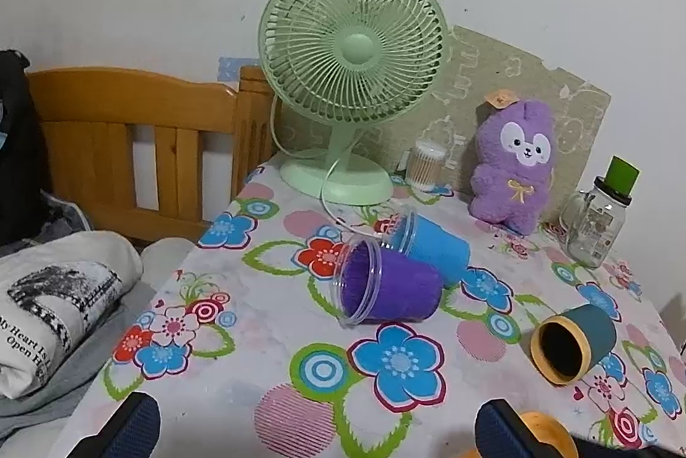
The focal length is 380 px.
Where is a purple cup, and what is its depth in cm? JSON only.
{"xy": [386, 288], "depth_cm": 29.8}
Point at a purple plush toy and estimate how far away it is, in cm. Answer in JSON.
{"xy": [516, 177], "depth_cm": 50.3}
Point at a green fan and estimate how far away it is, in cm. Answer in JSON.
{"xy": [352, 71], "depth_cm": 36.3}
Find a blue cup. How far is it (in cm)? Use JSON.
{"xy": [435, 248], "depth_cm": 35.6}
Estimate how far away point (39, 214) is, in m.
0.672
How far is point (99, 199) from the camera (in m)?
0.733
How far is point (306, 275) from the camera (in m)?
0.375
